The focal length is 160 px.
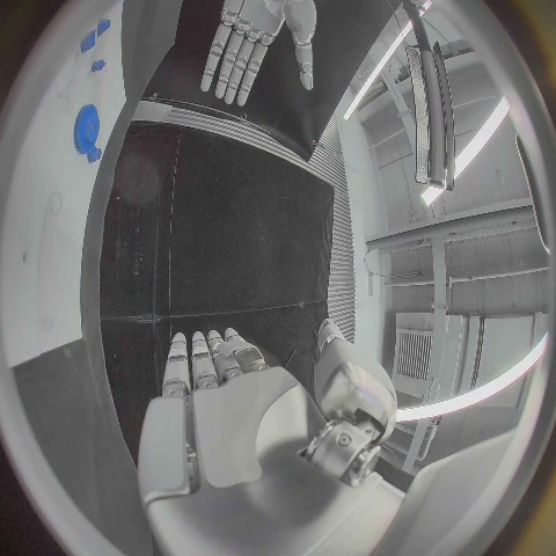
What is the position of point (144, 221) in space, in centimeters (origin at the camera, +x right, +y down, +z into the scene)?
(-58.7, -20.3, 55.0)

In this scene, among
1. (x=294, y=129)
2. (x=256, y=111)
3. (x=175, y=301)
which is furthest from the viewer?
(x=294, y=129)

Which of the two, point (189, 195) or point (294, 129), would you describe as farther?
point (294, 129)

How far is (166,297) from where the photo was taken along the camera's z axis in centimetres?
60.4

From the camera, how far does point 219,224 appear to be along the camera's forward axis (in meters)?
0.743

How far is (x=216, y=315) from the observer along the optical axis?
71.8cm

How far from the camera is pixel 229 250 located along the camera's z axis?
0.770 meters

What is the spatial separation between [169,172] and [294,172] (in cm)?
81.5

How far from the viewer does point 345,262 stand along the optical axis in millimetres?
1330

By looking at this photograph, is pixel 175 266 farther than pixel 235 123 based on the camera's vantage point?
No

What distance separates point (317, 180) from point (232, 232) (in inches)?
32.65

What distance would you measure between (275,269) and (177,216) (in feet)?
1.875

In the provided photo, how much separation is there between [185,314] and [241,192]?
58.4cm

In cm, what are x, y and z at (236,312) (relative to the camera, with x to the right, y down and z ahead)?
(-18.5, 14.2, 77.5)

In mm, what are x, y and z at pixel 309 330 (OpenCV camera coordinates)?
(254, 297, 1043)

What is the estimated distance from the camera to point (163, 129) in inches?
21.97

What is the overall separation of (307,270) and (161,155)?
103.1 centimetres

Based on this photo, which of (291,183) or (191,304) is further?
(291,183)

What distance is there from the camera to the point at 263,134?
2.955 ft

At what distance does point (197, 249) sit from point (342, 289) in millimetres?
1150

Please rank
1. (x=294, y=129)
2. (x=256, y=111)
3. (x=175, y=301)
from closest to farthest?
(x=175, y=301)
(x=256, y=111)
(x=294, y=129)

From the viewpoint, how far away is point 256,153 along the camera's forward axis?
866 mm

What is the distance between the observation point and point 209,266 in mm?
713
